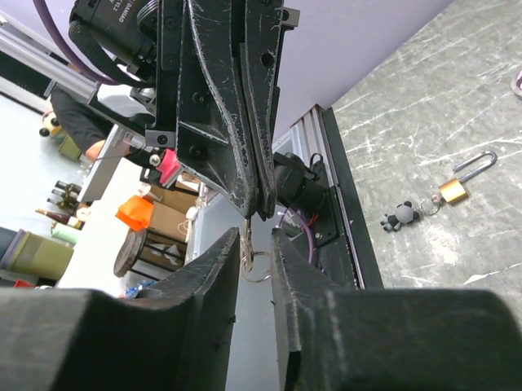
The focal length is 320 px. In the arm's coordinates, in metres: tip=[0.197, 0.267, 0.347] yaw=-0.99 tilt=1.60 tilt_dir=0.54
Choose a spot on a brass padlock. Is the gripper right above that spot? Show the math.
Brass padlock: pixel (453, 191)
Where the gripper would land: (515, 368)
Error right in the image ≈ 0.029 m, ignoring height (the point only appears left of the landing spot because of the viewpoint)
Error up in the image ≈ 0.210 m
Image right, in the arm's axes = (cos(yaw), sin(yaw)) = (cos(-0.99), sin(-0.99)) = (0.549, -0.836)
Image up, in the arm's axes = (-sin(yaw), cos(yaw)) = (0.836, 0.549)
Move = error right × image right + error up × image up = 0.029 × (0.549, -0.836) + 0.210 × (0.836, 0.549) = (0.191, 0.091) m
New position = tip + move = (0.197, 0.267) + (0.191, 0.091) = (0.388, 0.358) m
Length of the move = √(0.191² + 0.091²) = 0.212 m
Lined up (within 0.02 m)? 0.212 ≥ 0.02, so no
